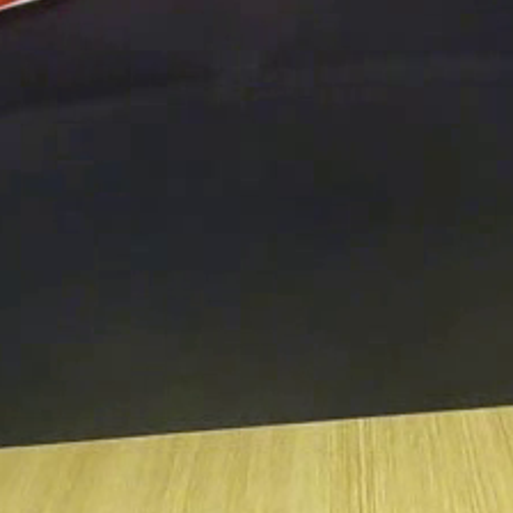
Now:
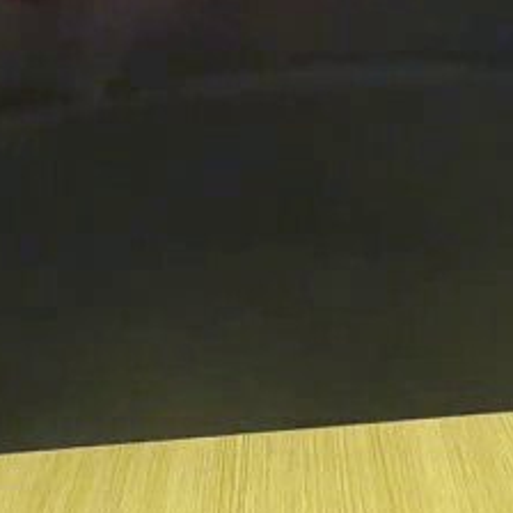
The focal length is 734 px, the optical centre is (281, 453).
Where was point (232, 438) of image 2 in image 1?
[354, 423]
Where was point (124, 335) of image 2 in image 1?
[255, 319]
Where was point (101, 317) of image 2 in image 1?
[233, 301]
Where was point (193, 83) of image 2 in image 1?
[343, 66]
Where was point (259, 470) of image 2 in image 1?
[387, 456]
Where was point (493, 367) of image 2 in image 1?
out of view
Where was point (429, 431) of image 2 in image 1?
out of view
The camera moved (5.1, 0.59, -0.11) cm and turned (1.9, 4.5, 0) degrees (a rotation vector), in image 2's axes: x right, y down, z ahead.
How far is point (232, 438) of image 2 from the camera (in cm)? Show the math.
Same point in image 1: (354, 423)
Lens distortion: small
Without the rotation = (354, 423) rotated by (-1.9, -4.5, 0) degrees = (296, 447)
Disparity in x = 296 - 232 = 64 px
Pixels from centre = 296 - 281 = 15 px
Depth = (focal length * move right - pixels from centre * move ahead) / disparity = (734 * 5.1 - 15 * (-0.11)) / 64 = (3743.4 - (-1.65)) / 64 = 3745.05 / 64 = 58.5 cm
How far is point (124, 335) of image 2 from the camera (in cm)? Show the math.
Same point in image 1: (255, 319)
Lens distortion: too large to triangulate
Estimated depth ≈ 48.8 cm
